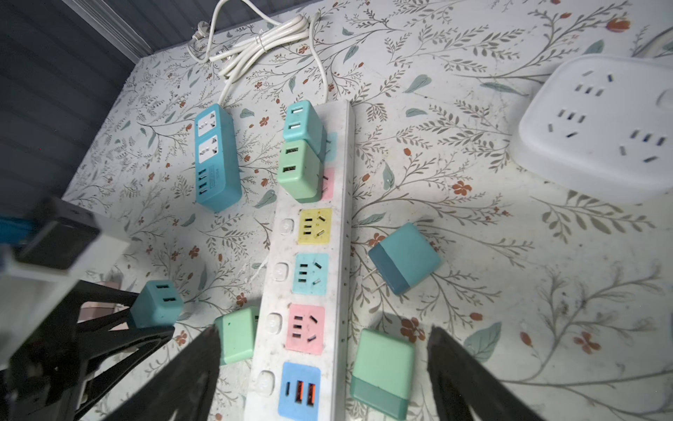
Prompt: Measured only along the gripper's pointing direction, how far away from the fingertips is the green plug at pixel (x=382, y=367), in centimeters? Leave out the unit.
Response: 4.2

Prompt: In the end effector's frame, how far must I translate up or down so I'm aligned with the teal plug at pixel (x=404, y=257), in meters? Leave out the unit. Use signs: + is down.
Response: 0.035

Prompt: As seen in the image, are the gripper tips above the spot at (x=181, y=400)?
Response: yes

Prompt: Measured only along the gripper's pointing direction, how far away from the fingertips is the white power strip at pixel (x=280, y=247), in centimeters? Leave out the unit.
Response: 13.1

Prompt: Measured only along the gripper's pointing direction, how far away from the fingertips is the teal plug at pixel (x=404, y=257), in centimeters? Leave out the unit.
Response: 9.2

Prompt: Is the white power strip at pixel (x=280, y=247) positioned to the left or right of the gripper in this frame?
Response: left

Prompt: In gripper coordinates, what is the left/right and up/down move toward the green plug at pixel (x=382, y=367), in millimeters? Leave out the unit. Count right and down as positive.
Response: 44, 89

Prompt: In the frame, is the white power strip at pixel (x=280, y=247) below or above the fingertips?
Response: above

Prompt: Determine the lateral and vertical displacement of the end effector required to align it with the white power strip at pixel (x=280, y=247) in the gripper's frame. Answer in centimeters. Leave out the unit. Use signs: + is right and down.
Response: -4.0, 5.4

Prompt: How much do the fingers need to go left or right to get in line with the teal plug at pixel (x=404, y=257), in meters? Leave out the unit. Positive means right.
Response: 0.068

